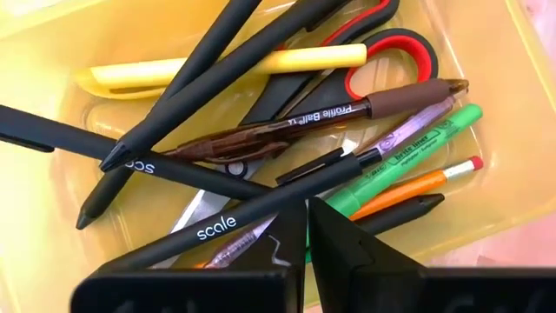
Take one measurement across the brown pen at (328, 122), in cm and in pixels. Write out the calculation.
Physical size ≈ 14.1 cm
Edge pixels: (183, 159), (466, 87)
Size in pixels = √((466 − 183)² + (159 − 87)²) = 292 px
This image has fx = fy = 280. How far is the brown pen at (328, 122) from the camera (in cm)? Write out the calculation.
Depth = focal length × physical size ÷ size in pixels = 280 × 14.1 ÷ 292 = 13.5 cm
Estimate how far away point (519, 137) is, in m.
0.14
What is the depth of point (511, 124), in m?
0.14
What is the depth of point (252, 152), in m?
0.13
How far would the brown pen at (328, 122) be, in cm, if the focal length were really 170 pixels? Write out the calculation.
Depth = focal length × physical size ÷ size in pixels = 170 × 14.1 ÷ 292 = 8.2 cm
